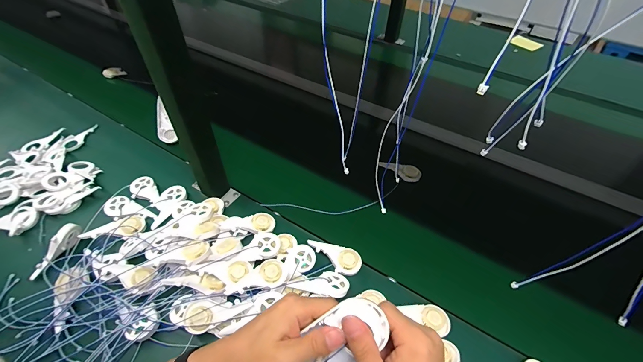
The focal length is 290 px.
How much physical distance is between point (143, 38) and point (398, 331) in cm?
43.4

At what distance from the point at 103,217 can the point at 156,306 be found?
21.7 cm

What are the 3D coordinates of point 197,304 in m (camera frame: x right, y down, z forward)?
(-0.175, 0.174, 0.411)

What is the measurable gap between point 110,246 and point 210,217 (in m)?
0.160

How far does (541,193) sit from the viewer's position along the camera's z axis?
0.697 metres

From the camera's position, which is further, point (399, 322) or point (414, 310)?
point (414, 310)

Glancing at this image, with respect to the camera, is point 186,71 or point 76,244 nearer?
point 186,71

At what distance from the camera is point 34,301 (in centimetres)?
41.5

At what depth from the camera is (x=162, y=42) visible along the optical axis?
0.373 metres

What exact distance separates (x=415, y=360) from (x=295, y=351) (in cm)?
9.8

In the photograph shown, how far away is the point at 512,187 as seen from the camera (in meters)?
0.752

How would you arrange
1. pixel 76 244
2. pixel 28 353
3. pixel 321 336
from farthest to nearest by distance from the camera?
pixel 76 244
pixel 28 353
pixel 321 336

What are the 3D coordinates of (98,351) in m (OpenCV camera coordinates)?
(-0.292, 0.223, 0.382)

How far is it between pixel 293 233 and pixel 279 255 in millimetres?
47

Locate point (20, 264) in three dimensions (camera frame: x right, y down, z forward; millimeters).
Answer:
(-484, 134, 470)

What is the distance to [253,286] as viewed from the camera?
0.427 metres

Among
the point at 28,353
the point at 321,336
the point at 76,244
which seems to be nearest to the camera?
the point at 321,336

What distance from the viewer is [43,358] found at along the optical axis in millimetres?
381

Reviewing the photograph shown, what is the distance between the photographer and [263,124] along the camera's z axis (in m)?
0.691

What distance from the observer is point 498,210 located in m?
0.770

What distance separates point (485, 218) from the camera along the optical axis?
79.6 cm

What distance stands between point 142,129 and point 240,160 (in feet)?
1.740

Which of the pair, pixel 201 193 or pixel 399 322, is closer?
pixel 399 322
